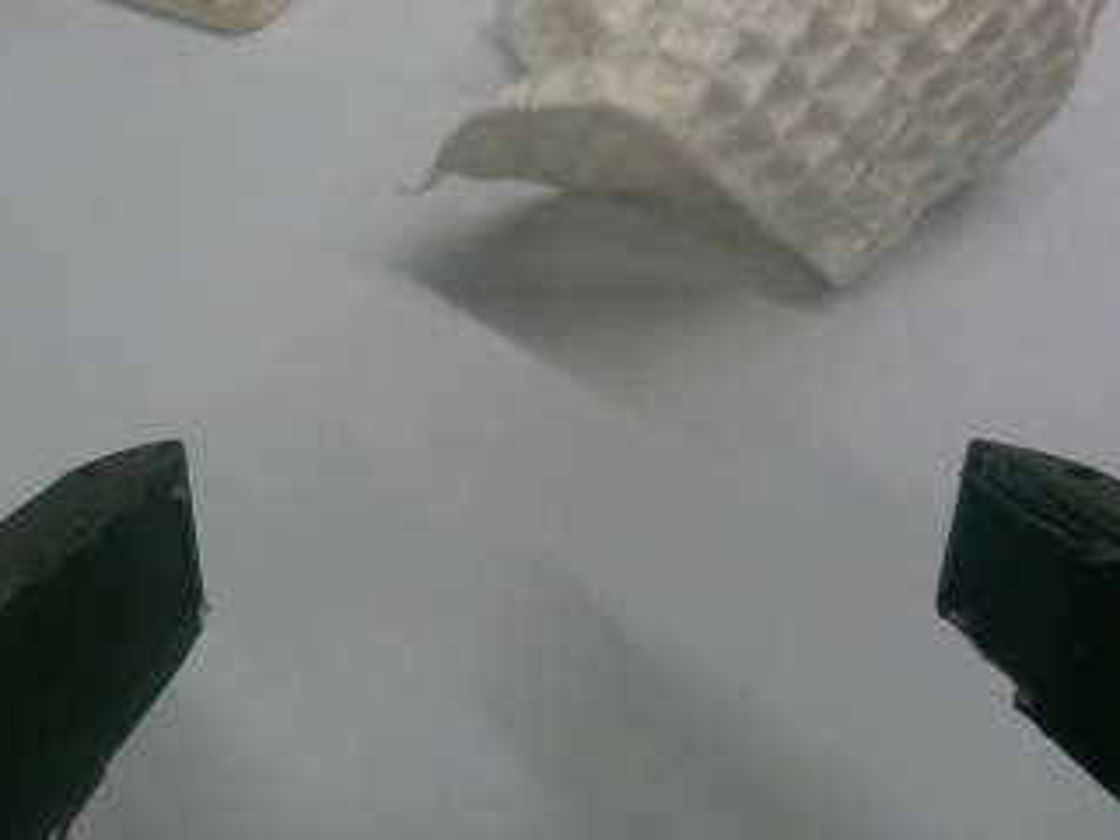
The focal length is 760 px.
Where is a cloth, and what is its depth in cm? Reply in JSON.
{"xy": [813, 120], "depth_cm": 15.2}
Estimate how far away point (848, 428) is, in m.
0.165
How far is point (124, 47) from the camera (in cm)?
23.5
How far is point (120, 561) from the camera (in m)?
0.072
